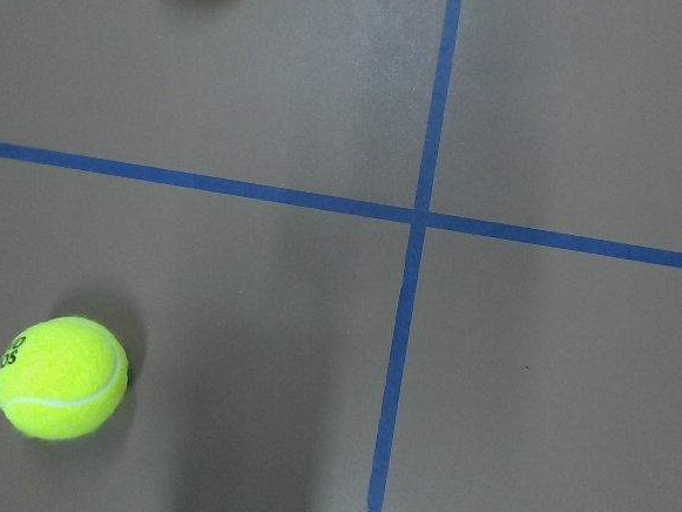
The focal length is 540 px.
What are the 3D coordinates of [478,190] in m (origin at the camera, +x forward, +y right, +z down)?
(0.359, 0.092, -0.043)

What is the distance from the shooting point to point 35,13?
385 millimetres

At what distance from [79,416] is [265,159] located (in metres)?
0.191

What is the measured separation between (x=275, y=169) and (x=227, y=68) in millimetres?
80

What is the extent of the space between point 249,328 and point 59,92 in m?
0.212

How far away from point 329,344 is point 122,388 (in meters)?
0.126

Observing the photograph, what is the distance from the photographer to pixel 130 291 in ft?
1.184

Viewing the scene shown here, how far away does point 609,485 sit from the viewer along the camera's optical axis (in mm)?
336

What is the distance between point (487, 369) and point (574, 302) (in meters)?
0.072

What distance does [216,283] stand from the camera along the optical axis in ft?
1.180

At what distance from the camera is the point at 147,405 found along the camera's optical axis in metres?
0.352

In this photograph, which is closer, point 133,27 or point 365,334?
point 365,334

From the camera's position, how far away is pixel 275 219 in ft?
1.190

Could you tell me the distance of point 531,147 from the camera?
361mm

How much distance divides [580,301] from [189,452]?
0.270 metres

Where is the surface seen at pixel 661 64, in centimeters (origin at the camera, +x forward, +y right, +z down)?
(36.4, 21.9, -13.1)

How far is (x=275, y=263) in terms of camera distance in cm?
36.0

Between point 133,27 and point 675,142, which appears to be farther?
point 133,27

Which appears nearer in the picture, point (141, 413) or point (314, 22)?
point (141, 413)

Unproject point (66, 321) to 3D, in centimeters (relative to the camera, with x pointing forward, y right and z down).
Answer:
(31.7, -15.9, 3.8)

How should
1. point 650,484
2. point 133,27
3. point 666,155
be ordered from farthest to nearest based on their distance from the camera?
point 133,27
point 666,155
point 650,484

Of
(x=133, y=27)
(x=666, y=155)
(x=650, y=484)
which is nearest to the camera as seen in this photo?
(x=650, y=484)

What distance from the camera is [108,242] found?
1.198ft
